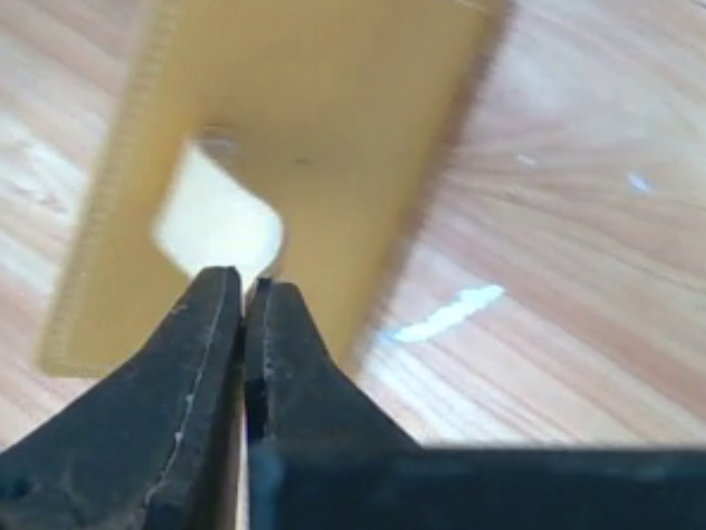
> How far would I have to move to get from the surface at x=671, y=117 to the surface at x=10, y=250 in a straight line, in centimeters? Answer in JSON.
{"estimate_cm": 18.7}
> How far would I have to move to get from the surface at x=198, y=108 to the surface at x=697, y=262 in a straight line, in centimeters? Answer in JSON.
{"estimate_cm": 11.0}
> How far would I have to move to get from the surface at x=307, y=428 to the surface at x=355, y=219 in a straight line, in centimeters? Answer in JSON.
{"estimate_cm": 14.1}
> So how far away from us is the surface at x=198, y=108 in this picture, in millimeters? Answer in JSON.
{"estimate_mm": 195}
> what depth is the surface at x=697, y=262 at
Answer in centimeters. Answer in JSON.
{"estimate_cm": 22.2}
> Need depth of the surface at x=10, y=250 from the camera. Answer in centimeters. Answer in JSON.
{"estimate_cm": 29.6}
